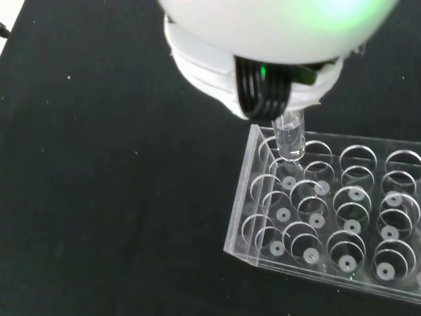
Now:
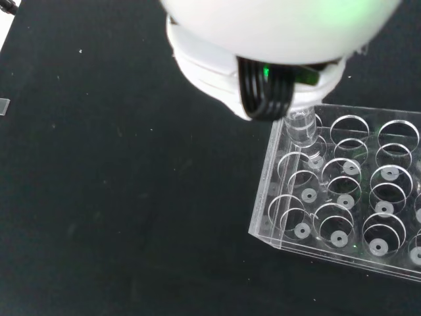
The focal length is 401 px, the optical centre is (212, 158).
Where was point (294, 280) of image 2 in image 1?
[270, 296]
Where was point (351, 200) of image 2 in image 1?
[322, 219]
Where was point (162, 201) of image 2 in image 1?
[145, 221]
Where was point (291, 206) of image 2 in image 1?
[266, 225]
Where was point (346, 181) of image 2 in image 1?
[318, 201]
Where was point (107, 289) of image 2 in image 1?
[91, 308]
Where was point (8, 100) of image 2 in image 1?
out of view
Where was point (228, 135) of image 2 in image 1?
[208, 159]
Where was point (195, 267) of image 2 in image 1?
[176, 285]
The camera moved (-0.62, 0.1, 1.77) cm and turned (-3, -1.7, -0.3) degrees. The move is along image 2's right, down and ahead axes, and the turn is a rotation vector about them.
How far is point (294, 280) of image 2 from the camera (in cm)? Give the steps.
In image 1: (270, 296)
Lens distortion: small
With the camera's turn undone = (270, 296) rotated by (3, 1.7, 0.3) degrees = (280, 274)
Parallax in x = 280 - 294 = -14 px
Pixels from centre = 280 - 212 = 68 px
Depth = (focal length * move right - pixels from centre * move ahead) / parallax = (401 * (-0.62) - 68 * 1.77) / (-14) = (-248.62 - 120.36) / (-14) = -368.98 / (-14) = 26.4 cm
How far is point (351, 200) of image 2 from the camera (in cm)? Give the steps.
In image 1: (322, 219)
Lens distortion: small
With the camera's turn undone = (322, 219) rotated by (3, 1.7, 0.3) degrees = (334, 199)
Parallax in x = 334 - 351 = -17 px
Pixels from centre = 334 - 212 = 122 px
Depth = (focal length * move right - pixels from centre * move ahead) / parallax = (401 * (-0.62) - 122 * 1.77) / (-17) = (-248.62 - 215.94) / (-17) = -464.56 / (-17) = 27.3 cm
